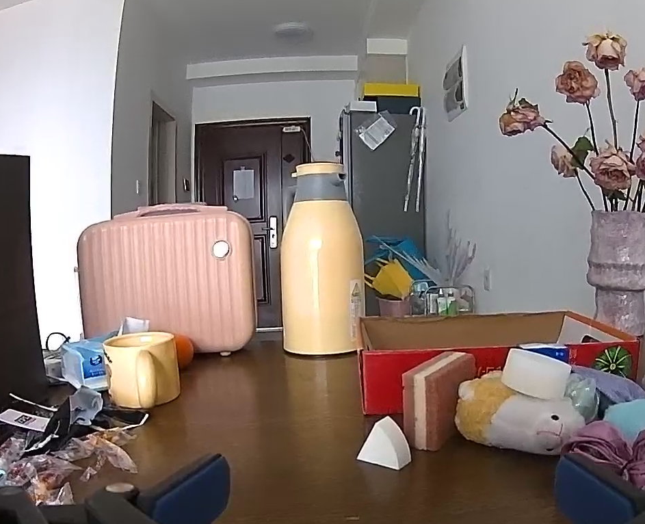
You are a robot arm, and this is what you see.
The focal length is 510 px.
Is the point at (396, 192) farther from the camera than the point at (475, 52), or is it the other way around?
The point at (396, 192)
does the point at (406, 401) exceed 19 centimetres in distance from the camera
Yes
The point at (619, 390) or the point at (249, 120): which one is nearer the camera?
The point at (619, 390)
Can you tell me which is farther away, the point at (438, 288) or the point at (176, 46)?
The point at (176, 46)
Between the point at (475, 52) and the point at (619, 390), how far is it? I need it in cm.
About 221 centimetres
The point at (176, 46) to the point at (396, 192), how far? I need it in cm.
About 244 centimetres
